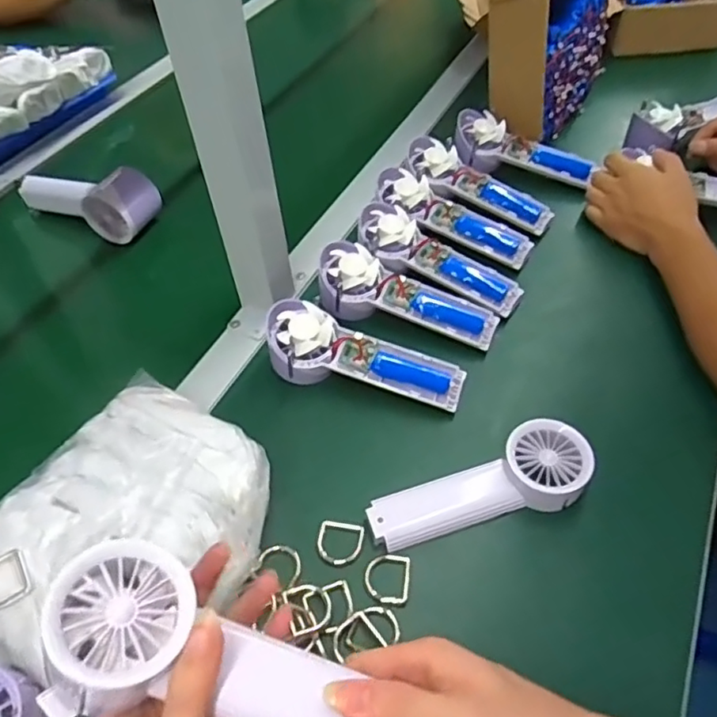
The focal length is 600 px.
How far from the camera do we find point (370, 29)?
5.114 ft

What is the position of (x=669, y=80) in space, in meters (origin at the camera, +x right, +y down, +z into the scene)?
(0.527, -0.471, 1.016)

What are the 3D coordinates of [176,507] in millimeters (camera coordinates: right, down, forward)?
(-127, 104, 418)

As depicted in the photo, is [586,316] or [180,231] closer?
[586,316]

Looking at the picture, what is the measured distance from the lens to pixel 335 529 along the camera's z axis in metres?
0.44

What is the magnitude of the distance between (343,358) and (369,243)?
0.14 metres

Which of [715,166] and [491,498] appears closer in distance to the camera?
[491,498]

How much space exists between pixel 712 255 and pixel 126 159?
0.85 metres

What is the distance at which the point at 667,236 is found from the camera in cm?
58.2

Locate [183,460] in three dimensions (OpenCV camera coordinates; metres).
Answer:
(-0.127, 0.074, 0.434)

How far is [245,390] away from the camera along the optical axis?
1.727 feet

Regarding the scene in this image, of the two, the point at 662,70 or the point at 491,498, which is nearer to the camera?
the point at 491,498

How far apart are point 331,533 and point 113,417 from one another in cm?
19.3

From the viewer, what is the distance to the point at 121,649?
260mm

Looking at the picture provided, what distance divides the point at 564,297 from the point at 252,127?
0.34 meters

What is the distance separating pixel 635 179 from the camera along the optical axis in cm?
61.3

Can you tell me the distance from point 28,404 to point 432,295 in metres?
0.52

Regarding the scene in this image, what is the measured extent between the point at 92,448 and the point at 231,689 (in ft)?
0.80

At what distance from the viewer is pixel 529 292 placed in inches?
23.69

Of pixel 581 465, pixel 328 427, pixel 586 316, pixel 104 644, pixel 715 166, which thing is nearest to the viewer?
pixel 104 644

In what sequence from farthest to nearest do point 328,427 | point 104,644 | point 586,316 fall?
point 586,316 → point 328,427 → point 104,644

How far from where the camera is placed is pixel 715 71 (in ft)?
3.17

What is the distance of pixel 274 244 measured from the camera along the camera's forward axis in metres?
0.53
